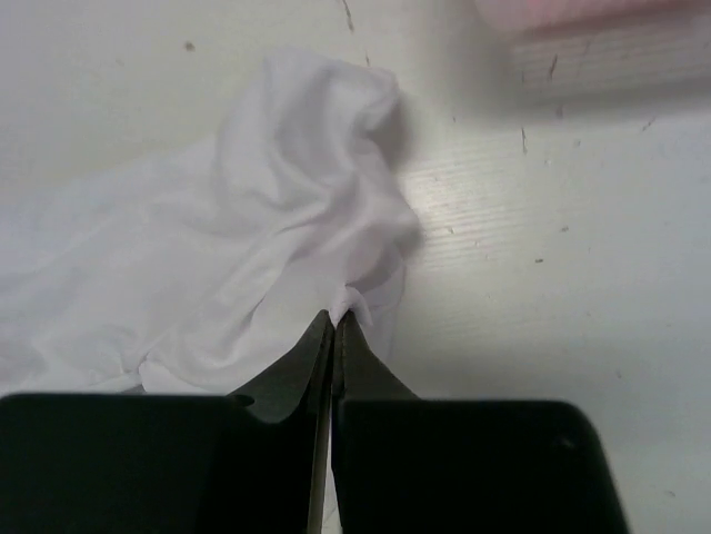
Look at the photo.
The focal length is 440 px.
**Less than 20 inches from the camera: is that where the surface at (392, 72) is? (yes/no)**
Yes.

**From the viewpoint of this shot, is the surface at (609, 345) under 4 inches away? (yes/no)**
No.

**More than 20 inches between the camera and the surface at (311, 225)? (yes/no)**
No.

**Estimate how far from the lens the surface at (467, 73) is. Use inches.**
Roughly 10.0 inches.

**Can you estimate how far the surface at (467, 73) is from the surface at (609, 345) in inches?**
Roughly 6.8 inches.

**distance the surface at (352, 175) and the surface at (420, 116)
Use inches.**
Roughly 2.5 inches.

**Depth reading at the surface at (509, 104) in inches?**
Roughly 9.8 inches.

